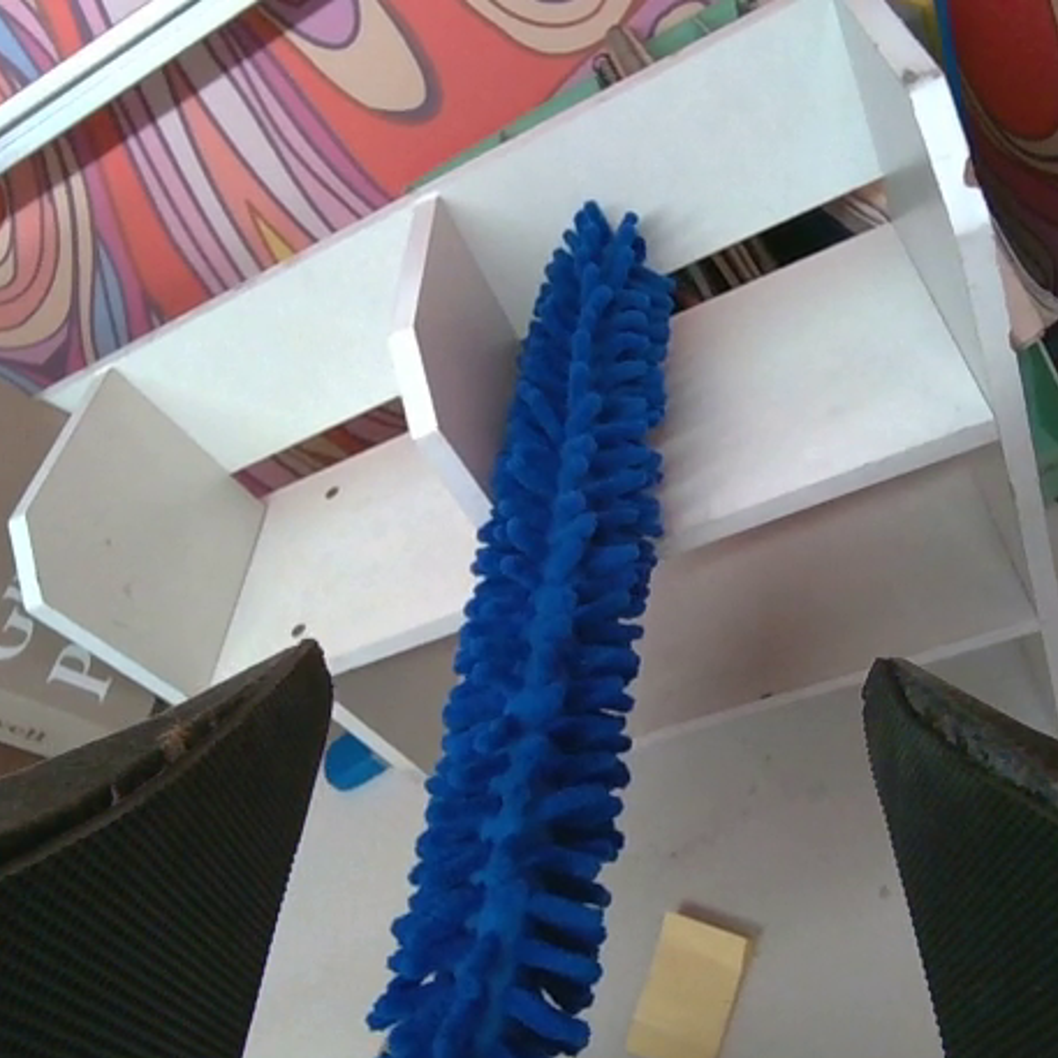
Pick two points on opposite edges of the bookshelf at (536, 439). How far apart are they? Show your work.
Physical size ≈ 39.3 cm
Opposite edges: (14, 533), (1012, 354)
Size in pixels = √((1012 - 14)² + (533 - 354)²) = 1014 px
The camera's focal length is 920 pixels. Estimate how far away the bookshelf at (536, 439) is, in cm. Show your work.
Depth = focal length × physical size / size in pixels = 920 × 39.3 / 1014 = 35.7 cm
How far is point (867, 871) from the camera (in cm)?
49.7
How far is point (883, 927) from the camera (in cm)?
47.6
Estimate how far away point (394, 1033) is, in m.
0.249
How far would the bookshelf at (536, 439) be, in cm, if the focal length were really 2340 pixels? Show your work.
Depth = focal length × physical size / size in pixels = 2340 × 39.3 / 1014 = 90.7 cm
